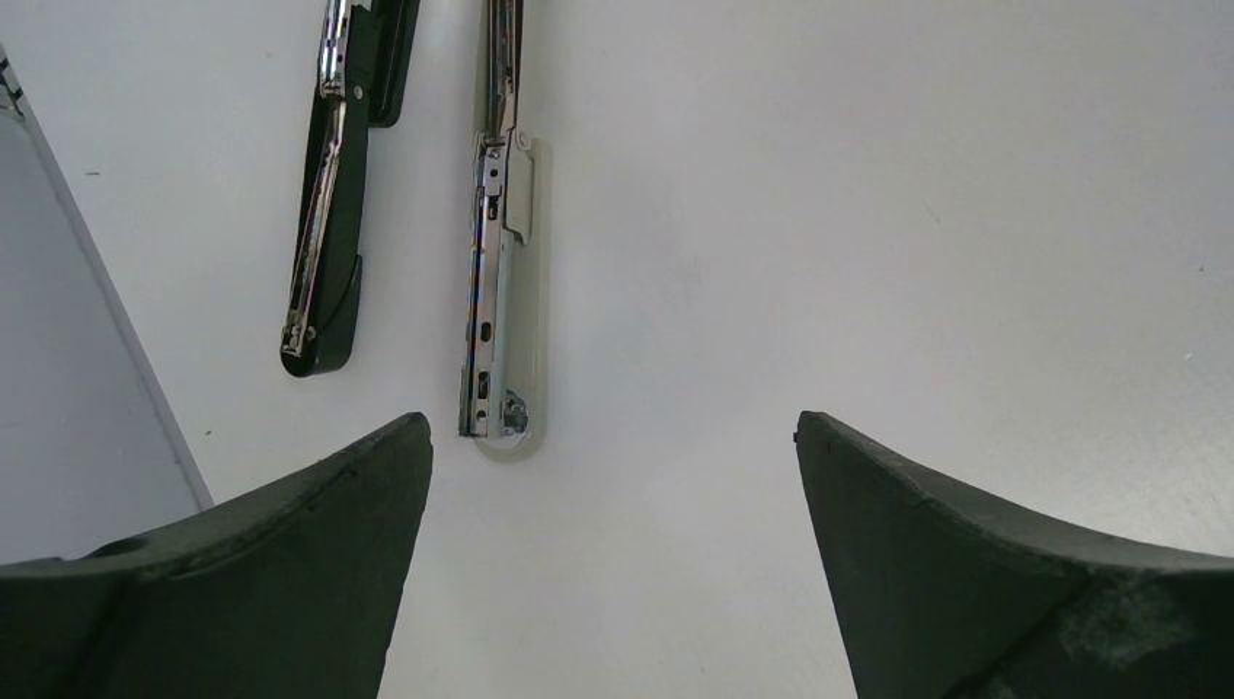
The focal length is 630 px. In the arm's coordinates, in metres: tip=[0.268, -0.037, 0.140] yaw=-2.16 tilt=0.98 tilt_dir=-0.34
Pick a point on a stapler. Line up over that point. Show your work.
Stapler: pixel (492, 278)
Going straight down, the gripper lands at: (717, 409)
Gap right in the image ≈ -0.094 m
Gap up in the image ≈ 0.058 m
Image right, in the arm's axes = (cos(yaw), sin(yaw)) = (cos(-2.16), sin(-2.16)) = (-0.556, -0.831)
Image up, in the arm's axes = (-sin(yaw), cos(yaw)) = (0.831, -0.556)
Move = gap right * image right + gap up * image up = -0.094 * (-0.556, -0.831) + 0.058 * (0.831, -0.556) = (0.100, 0.046) m
Goal = tip + move = (0.268, -0.037) + (0.100, 0.046) = (0.368, 0.009) m
Length of the move = sqrt(0.100^2 + 0.046^2) = 0.110 m
Lined up already (within 0.02 m)? 0.110 >= 0.02, so no
